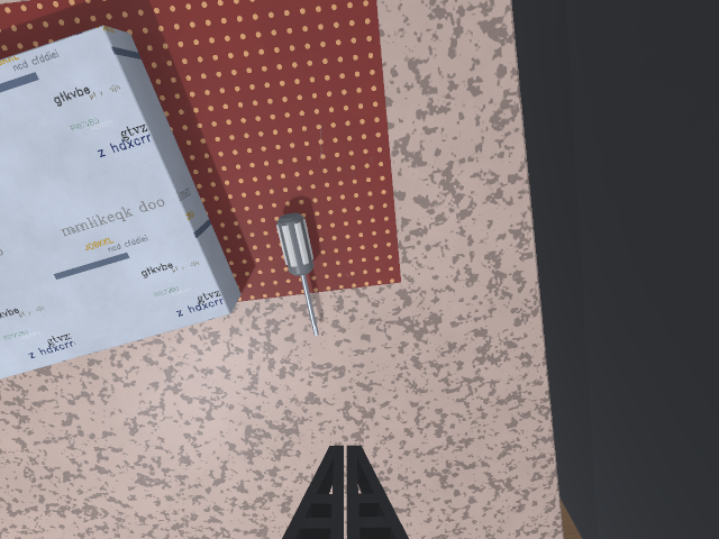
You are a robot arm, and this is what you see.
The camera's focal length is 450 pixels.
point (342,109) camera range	346 mm
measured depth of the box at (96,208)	326 mm
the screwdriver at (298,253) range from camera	363 mm
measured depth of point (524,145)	361 mm
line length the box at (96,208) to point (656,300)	524 mm
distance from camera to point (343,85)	340 mm
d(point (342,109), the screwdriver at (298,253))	117 mm
